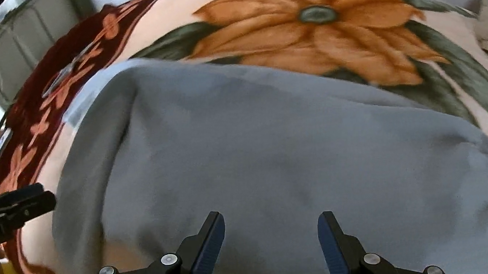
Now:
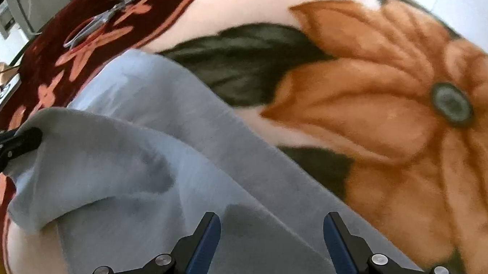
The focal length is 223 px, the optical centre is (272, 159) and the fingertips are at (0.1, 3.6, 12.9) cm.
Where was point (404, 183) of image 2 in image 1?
[281, 52]
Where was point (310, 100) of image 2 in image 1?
[214, 46]
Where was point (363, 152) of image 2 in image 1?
[250, 51]
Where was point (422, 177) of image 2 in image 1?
[296, 48]
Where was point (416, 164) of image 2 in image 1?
[292, 45]
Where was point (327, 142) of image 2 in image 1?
[227, 54]
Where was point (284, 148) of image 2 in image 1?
[203, 63]
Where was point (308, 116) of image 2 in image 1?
[214, 51]
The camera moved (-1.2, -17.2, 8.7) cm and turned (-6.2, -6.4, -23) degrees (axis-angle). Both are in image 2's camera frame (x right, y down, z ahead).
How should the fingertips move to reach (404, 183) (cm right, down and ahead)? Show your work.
Same point in image 1: (281, 52)
Lens distortion: too large to triangulate
Depth ≈ 16.9 cm
Right of the camera ≈ 11.5 cm
Down from the camera ≈ 2.1 cm
Offset = (right, down, depth) − fingertips = (11.5, 2.1, 16.9) − (0.1, 3.6, 12.9) = (11.4, -1.5, 4.0) cm
Between the fingers? no
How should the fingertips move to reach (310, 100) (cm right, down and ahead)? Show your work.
Same point in image 1: (214, 46)
Lens distortion: too large to triangulate
Depth ≈ 21.4 cm
Right of the camera ≈ 3.7 cm
Down from the camera ≈ -5.9 cm
Offset = (right, down, depth) − fingertips = (3.7, -5.9, 21.4) − (0.1, 3.6, 12.9) = (3.6, -9.5, 8.5) cm
Between the fingers? no
